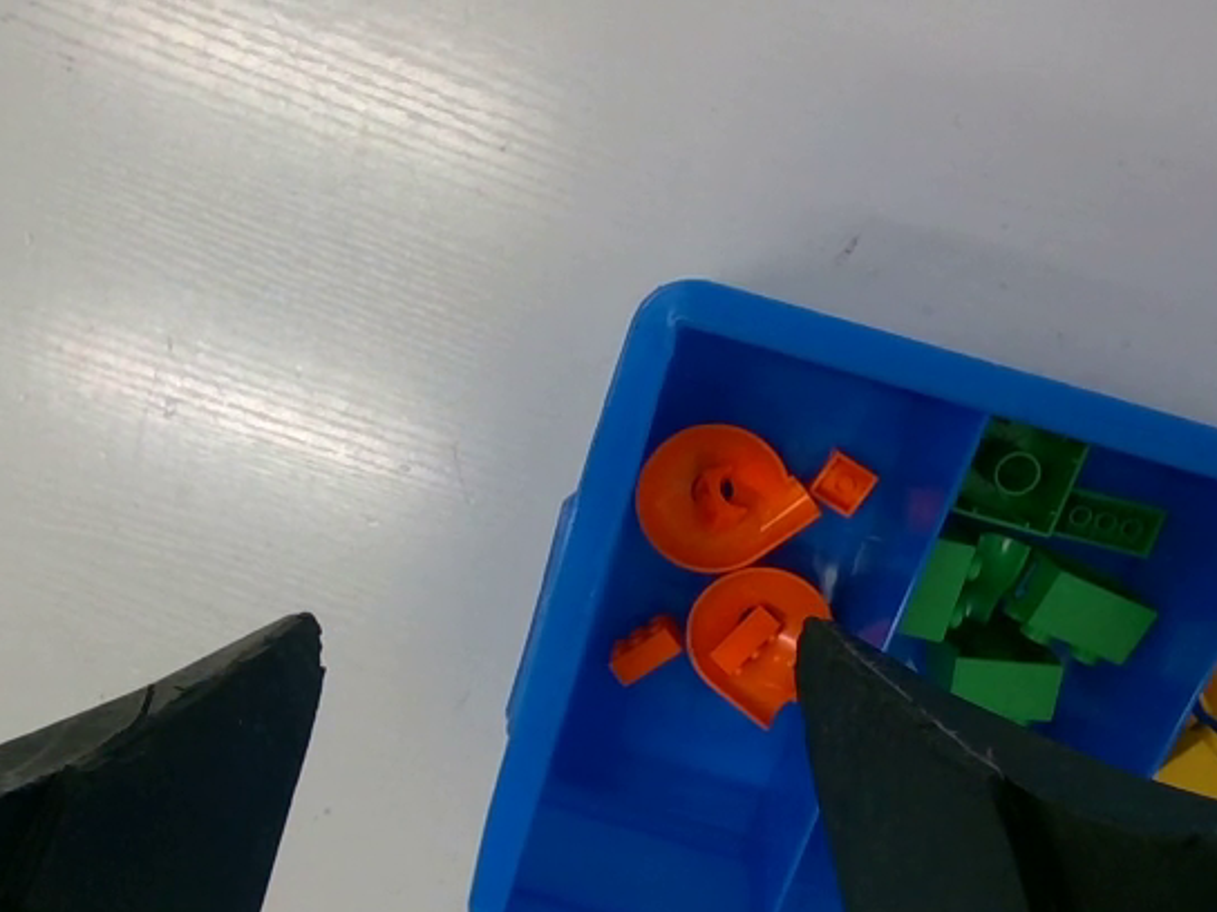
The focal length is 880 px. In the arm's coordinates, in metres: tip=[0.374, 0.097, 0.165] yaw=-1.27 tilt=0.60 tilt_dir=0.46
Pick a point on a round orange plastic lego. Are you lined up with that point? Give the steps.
Round orange plastic lego: pixel (750, 615)
Going straight down, the gripper lands at: (597, 525)
Error right in the image ≈ 0.043 m
Error up in the image ≈ -0.047 m
Image right, in the arm's axes = (cos(yaw), sin(yaw)) = (cos(-1.27), sin(-1.27)) = (0.296, -0.955)
Image up, in the arm's axes = (-sin(yaw), cos(yaw)) = (0.955, 0.296)
Move = error right * image right + error up * image up = 0.043 * (0.296, -0.955) + (-0.047) * (0.955, 0.296) = (-0.032, -0.055) m
Target = tip + move = (0.374, 0.097) + (-0.032, -0.055) = (0.342, 0.042) m
Distance to move = sqrt((-0.032)^2 + (-0.055)^2) = 0.064 m
Lined up (within 0.02 m)? 0.064 >= 0.02, so no
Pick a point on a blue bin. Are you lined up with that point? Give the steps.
Blue bin: pixel (654, 866)
Going straight down, the gripper lands at: (597, 525)
Error right in the image ≈ 0.015 m
Error up in the image ≈ -0.131 m
Image right, in the arm's axes = (cos(yaw), sin(yaw)) = (cos(-1.27), sin(-1.27)) = (0.296, -0.955)
Image up, in the arm's axes = (-sin(yaw), cos(yaw)) = (0.955, 0.296)
Move = error right * image right + error up * image up = 0.015 * (0.296, -0.955) + (-0.131) * (0.955, 0.296) = (-0.121, -0.053) m
Target = tip + move = (0.374, 0.097) + (-0.121, -0.053) = (0.253, 0.044) m
Distance to move = sqrt((-0.121)^2 + (-0.053)^2) = 0.132 m
Lined up (within 0.02 m)? 0.132 >= 0.02, so no
